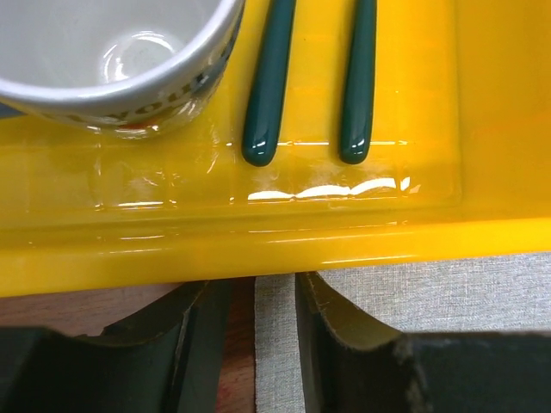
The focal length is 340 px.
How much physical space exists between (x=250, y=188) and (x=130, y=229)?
5.4cm

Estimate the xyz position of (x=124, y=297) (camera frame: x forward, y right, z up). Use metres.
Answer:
(0.144, -0.068, -0.038)

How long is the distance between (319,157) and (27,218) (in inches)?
4.95

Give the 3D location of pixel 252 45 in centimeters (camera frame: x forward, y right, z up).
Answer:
(14.9, -1.3, 7.3)

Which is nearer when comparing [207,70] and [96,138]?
[207,70]

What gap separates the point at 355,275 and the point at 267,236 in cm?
8.6

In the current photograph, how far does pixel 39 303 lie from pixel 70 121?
105mm

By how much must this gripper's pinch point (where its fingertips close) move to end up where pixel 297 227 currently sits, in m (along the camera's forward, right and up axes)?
(0.006, 0.016, 0.016)

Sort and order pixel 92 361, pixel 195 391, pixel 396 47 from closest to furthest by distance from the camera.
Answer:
pixel 92 361 < pixel 195 391 < pixel 396 47

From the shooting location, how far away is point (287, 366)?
0.158 m

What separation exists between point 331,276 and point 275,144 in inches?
2.70

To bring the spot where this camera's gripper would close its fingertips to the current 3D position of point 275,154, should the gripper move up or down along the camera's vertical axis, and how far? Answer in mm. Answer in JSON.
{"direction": "up", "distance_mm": 49}

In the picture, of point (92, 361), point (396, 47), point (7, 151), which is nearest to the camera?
point (92, 361)

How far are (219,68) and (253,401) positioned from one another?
0.474 ft

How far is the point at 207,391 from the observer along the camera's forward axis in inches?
4.09

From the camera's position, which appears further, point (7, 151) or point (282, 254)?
point (7, 151)

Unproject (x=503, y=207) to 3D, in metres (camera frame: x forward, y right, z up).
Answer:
(0.148, 0.099, 0.001)

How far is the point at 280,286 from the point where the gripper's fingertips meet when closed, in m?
0.017

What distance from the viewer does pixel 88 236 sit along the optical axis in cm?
13.9

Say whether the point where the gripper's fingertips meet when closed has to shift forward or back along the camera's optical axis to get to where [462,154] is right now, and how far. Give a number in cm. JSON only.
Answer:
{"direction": "forward", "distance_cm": 2.1}

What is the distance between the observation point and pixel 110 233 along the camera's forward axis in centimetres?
14.0

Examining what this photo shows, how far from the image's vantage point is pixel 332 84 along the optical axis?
0.517 feet

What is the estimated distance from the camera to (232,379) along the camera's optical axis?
0.153 m

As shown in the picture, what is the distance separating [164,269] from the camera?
0.087 m

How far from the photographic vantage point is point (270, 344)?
6.15 inches

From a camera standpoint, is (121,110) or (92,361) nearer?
(92,361)

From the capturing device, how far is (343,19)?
0.519ft
